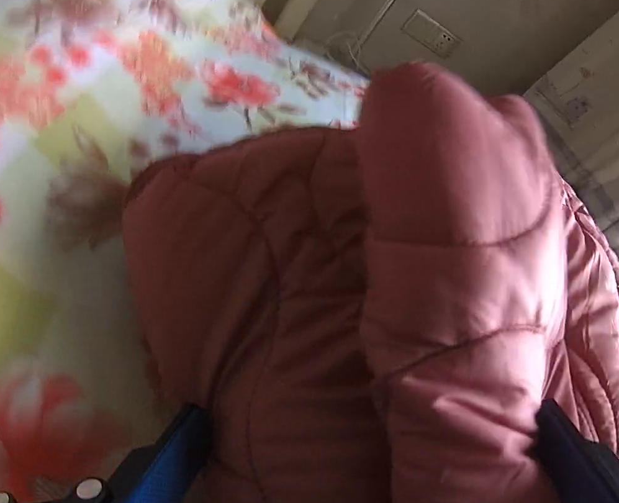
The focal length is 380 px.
Question: Tell me which of the jacket seen at <433, 327> and the spot at <218, 175> is more distant from the lens.
Answer: the spot at <218, 175>

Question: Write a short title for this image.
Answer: Gripper handling quilted padded fabric

Question: Which one is more distant from the lens: the spot at <600, 462> or the spot at <603, 67>?
Answer: the spot at <603, 67>

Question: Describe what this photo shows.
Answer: A shiny, quilted, dusty-pink padded item, partly folded, fills much of the view between two dark gripper fingers. It rests on a pale fabric printed with red and brown flowers. A wall with a socket plate is visible in the background.

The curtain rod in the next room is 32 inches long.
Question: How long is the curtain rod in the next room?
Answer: 32 inches

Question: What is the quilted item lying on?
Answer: It is lying on a light, flower-patterned fabric.

